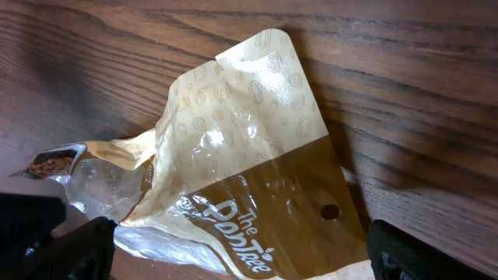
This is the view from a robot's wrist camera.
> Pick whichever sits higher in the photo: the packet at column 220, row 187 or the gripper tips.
the packet at column 220, row 187
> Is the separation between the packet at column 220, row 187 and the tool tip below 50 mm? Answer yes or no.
yes
